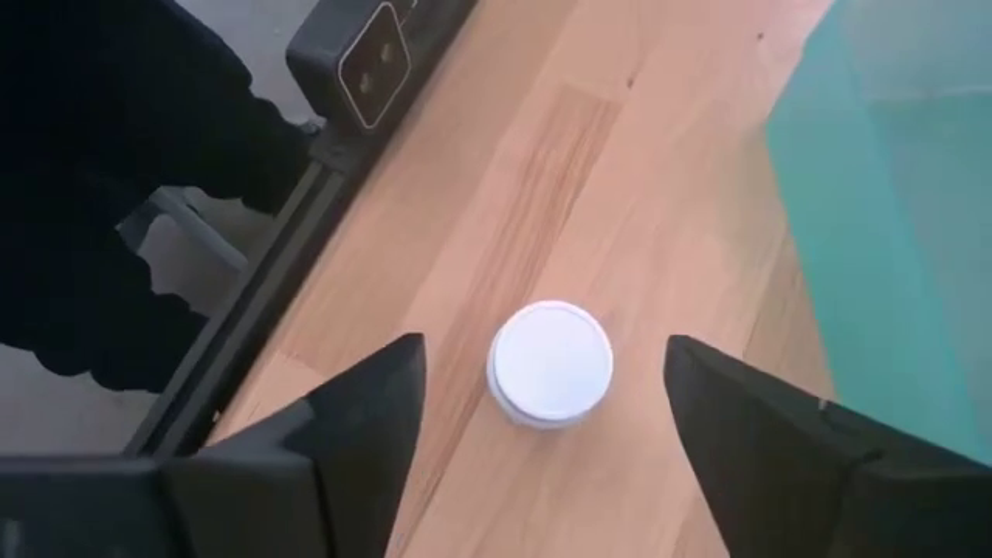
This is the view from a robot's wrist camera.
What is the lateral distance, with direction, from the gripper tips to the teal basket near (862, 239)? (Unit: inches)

4.9 in right.

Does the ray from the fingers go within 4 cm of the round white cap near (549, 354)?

Yep.

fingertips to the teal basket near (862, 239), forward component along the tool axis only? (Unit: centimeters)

8.1 cm.

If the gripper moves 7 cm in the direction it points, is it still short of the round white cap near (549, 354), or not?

Nope.

